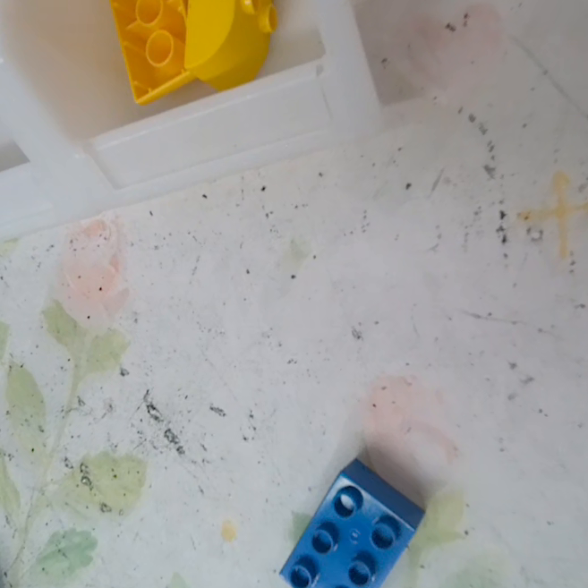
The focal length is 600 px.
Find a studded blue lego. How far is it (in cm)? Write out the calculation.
Location: (367, 519)
Opposite edges: (311, 520), (388, 571)
Apparent size = sqrt((388 - 311)^2 + (571 - 520)^2) = 92 px
Actual size: about 3.1 cm
Distance from the camera = focal length * actual size / apparent size = 600 * 3.1 / 92 = 20.2 cm
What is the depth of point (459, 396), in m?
0.216
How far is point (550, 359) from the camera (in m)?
0.203
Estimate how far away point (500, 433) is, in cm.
21.1
